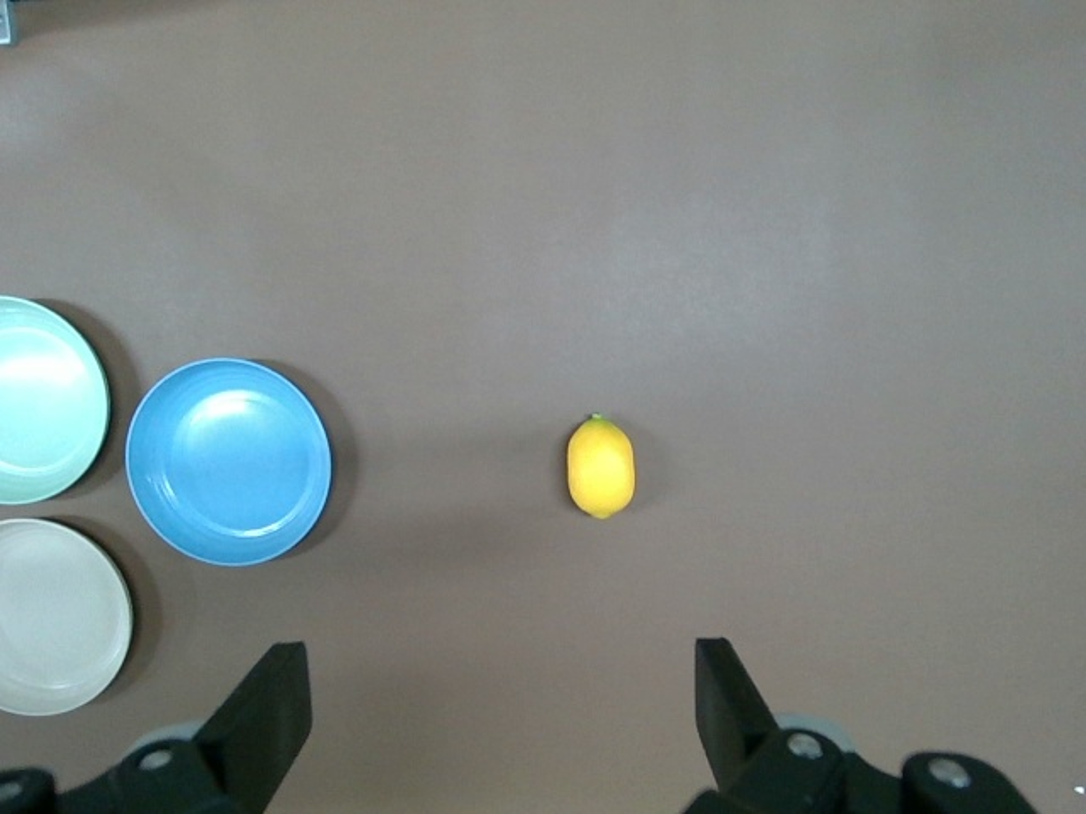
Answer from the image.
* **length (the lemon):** 8.9 cm
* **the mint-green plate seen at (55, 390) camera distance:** 62.5 cm
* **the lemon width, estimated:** 5.7 cm
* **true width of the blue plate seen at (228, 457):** 19.3 cm
